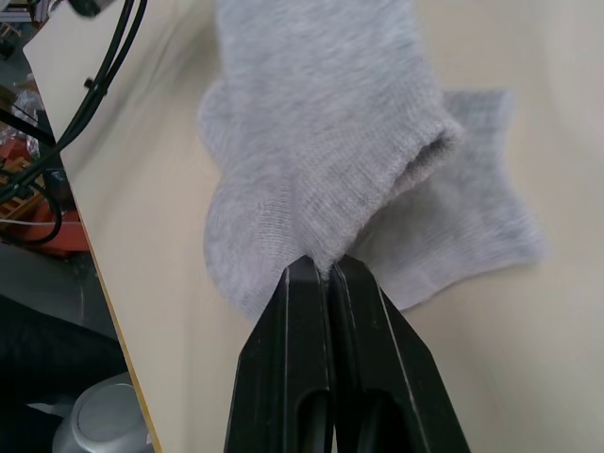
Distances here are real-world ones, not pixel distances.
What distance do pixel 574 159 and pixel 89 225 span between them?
26.7 cm

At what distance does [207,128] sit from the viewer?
0.640 feet

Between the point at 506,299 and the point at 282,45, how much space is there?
114 mm

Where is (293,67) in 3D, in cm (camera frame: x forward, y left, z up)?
(12.7, 0.3, 5.4)

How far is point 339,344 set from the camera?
2.62 inches

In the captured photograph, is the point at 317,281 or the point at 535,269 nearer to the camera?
the point at 317,281

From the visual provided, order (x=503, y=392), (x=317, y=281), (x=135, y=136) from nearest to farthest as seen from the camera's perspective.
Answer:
(x=317, y=281) → (x=503, y=392) → (x=135, y=136)

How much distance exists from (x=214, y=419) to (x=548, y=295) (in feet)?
0.425

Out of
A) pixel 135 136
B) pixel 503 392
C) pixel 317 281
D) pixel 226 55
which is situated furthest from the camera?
pixel 135 136

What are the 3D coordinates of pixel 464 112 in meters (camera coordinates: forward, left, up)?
(0.129, -0.057, 0.039)

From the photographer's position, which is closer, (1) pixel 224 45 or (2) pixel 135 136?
(1) pixel 224 45

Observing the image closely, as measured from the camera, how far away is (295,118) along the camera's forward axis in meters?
0.116

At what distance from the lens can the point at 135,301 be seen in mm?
198

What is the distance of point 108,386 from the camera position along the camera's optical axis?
0.361 meters

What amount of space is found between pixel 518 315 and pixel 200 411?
12.7 cm

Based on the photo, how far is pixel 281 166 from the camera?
0.109m

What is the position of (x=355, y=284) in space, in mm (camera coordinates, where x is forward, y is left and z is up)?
(74, -11, -12)

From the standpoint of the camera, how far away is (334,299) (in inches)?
2.96

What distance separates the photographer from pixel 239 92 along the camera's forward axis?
5.47 inches

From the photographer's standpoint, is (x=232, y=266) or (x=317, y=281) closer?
(x=317, y=281)

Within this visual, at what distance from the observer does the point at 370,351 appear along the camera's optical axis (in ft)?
0.199

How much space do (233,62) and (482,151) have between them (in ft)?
0.321

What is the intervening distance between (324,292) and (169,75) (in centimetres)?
26.2
